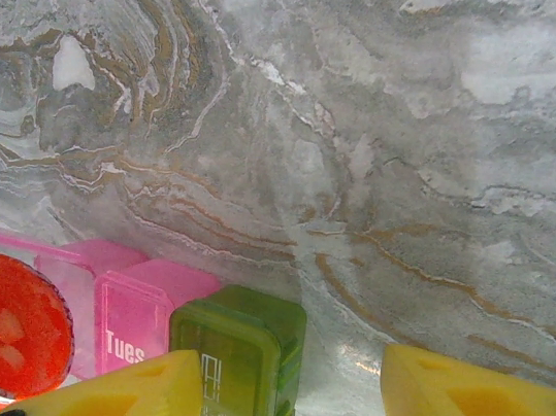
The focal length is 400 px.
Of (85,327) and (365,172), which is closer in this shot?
(365,172)

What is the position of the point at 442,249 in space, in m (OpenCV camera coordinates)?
(0.037, 0.009, 0.089)

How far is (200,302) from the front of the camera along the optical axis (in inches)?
3.91

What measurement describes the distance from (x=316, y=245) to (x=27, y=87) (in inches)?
4.91

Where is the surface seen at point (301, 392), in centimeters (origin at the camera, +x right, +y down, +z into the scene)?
(0.7, 5.2, 11.1)

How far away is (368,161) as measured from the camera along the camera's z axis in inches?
3.68

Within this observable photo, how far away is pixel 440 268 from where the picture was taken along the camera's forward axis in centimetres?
8.9

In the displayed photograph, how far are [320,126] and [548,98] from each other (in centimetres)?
4.7

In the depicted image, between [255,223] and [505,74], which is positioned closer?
[505,74]

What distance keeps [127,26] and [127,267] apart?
72mm

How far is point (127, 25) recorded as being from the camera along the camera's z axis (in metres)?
0.123

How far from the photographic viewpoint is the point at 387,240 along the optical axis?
0.309 ft

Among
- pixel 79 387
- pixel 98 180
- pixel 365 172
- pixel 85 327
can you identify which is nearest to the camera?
pixel 79 387

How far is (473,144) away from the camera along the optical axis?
3.25 inches

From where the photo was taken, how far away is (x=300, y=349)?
0.340 ft

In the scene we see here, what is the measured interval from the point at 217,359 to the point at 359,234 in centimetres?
4.5

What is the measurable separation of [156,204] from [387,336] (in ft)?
0.258

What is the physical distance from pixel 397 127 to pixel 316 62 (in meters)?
0.025

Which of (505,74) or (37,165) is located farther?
(37,165)

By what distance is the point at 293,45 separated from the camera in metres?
0.098

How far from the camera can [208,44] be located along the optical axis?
0.110m

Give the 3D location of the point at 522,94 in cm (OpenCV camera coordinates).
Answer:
(4.8, -2.2, 7.7)

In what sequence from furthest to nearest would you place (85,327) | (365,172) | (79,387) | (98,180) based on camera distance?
(98,180) > (85,327) > (365,172) > (79,387)
